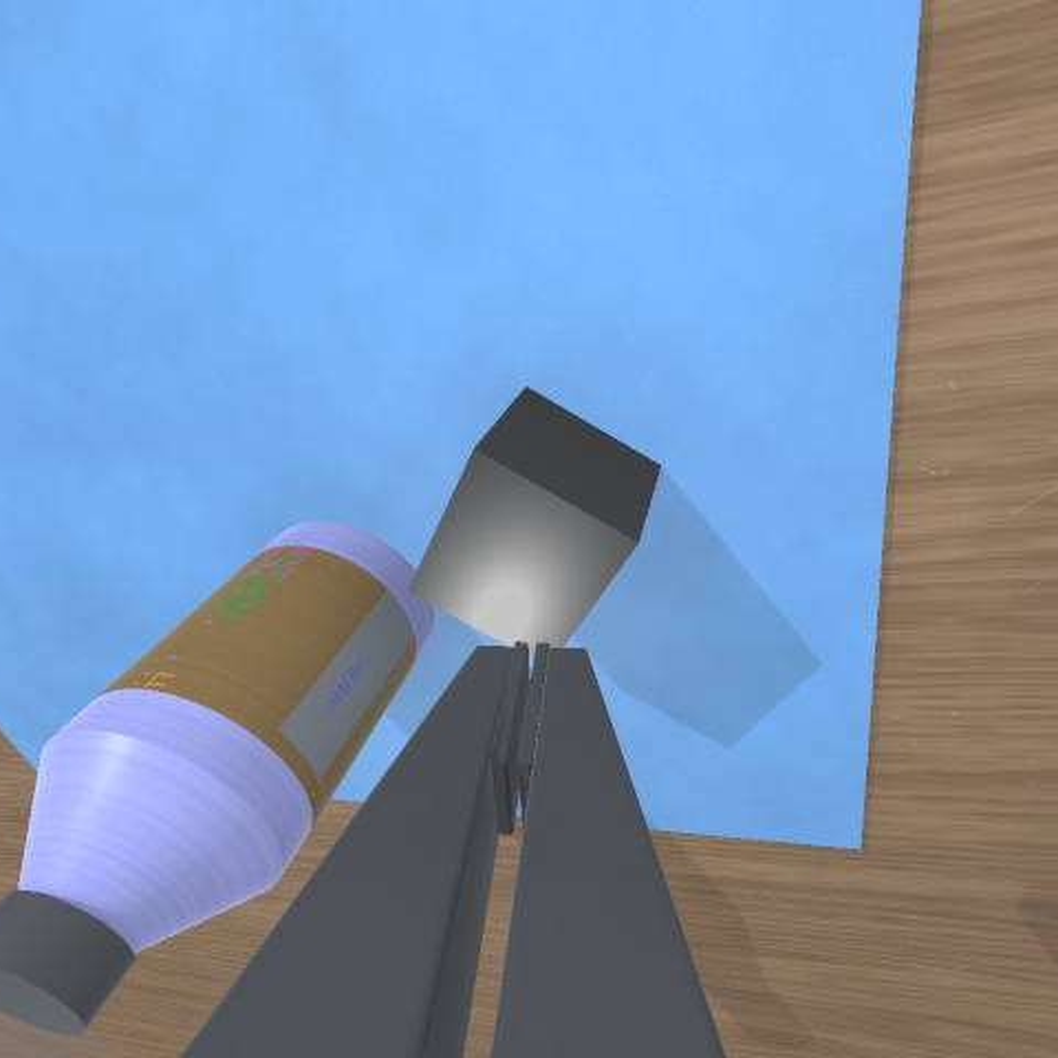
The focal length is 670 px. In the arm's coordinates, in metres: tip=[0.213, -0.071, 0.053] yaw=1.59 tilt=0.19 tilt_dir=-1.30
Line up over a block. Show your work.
Block: at (536, 525)
Going straight down, the gripper lands at: (643, 406)
Error right in the image ≈ -0.018 m
Error up in the image ≈ -0.016 m
Image right, in the arm's axes = (cos(yaw), sin(yaw)) = (cos(1.59), sin(1.59)) = (-0.019, 1.000)
Image up, in the arm's axes = (-sin(yaw), cos(yaw)) = (-1.000, -0.019)
Move = error right × image right + error up × image up = -0.018 × (-0.019, 1.000) + (-0.016) × (-1.000, -0.019) = (0.016, -0.018) m
Goal = tip + move = (0.213, -0.071) + (0.016, -0.018) = (0.229, -0.089) m
Distance to move = √(0.016² + (-0.018)²) = 0.024 m
Lined up before the move (within 0.02 m)? 0.024 ≥ 0.02, so no
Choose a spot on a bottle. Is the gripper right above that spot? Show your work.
Bottle: at (197, 770)
Going straight down, the gripper lands at: (643, 406)
Error right in the image ≈ -0.083 m
Error up in the image ≈ -0.057 m
Image right, in the arm's axes = (cos(yaw), sin(yaw)) = (cos(1.59), sin(1.59)) = (-0.019, 1.000)
Image up, in the arm's axes = (-sin(yaw), cos(yaw)) = (-1.000, -0.019)
Move = error right × image right + error up × image up = -0.083 × (-0.019, 1.000) + (-0.057) × (-1.000, -0.019) = (0.059, -0.082) m
Goal = tip + move = (0.213, -0.071) + (0.059, -0.082) = (0.272, -0.153) m
Distance to move = √(0.059² + (-0.082)²) = 0.101 m
Lined up (within 0.02 m)? 0.101 ≥ 0.02, so no
